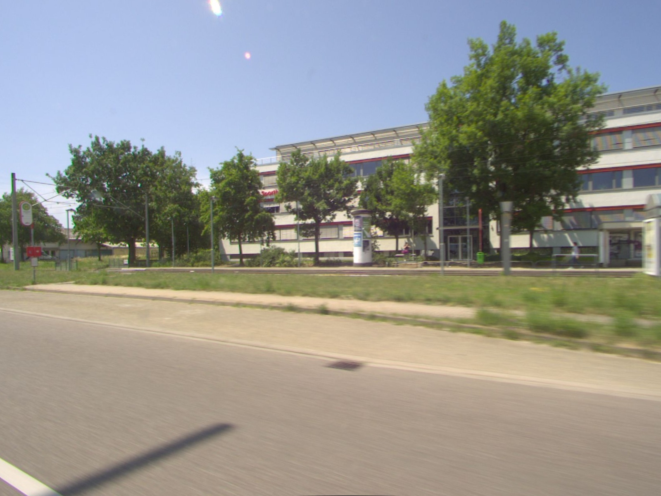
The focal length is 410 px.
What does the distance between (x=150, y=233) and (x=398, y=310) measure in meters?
49.5

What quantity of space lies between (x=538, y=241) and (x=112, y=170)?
138ft

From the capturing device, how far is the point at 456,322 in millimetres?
7906

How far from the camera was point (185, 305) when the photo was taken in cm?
1234

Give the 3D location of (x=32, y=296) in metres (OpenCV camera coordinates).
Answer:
(-11.84, 1.85, 16.59)

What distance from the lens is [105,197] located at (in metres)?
42.9

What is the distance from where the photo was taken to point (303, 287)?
1446 cm

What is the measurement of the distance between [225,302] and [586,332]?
9241mm

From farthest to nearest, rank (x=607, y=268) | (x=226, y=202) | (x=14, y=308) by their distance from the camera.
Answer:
(x=226, y=202)
(x=607, y=268)
(x=14, y=308)

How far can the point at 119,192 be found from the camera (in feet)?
156

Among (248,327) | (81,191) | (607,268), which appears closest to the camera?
(248,327)

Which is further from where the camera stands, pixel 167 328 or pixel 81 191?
pixel 81 191

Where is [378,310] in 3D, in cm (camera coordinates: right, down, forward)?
(116, 144, 974)

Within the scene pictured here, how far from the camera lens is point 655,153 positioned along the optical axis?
1266 inches

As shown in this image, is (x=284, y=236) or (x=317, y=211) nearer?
(x=317, y=211)

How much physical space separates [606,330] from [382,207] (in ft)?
104

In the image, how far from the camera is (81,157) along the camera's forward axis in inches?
1723

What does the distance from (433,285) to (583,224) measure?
2795 cm

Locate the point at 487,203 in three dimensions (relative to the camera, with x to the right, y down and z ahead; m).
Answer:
(11.32, -3.12, 28.90)

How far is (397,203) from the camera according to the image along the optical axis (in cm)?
3037

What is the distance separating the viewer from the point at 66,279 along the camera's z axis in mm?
22641

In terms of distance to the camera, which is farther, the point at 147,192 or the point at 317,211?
the point at 147,192

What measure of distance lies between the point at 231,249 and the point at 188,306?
1639 inches
